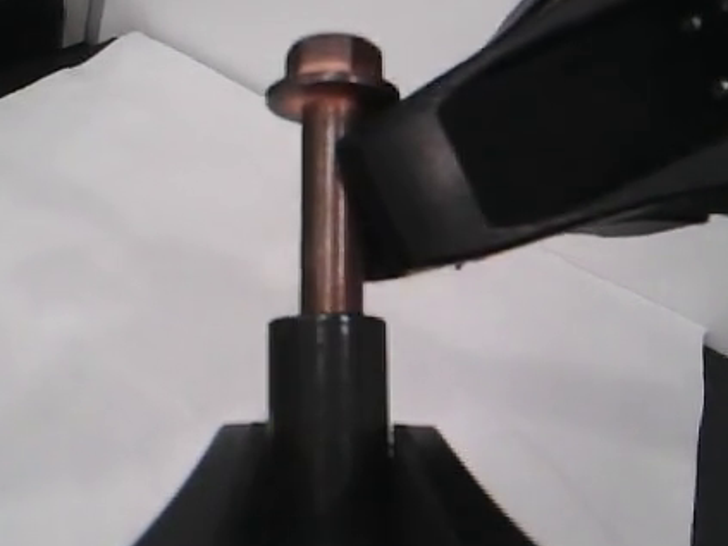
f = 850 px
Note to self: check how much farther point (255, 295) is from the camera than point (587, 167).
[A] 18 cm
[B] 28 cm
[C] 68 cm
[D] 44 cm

D

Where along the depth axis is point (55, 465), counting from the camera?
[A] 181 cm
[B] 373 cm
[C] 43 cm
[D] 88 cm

C

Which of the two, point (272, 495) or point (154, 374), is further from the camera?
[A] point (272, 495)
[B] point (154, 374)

B

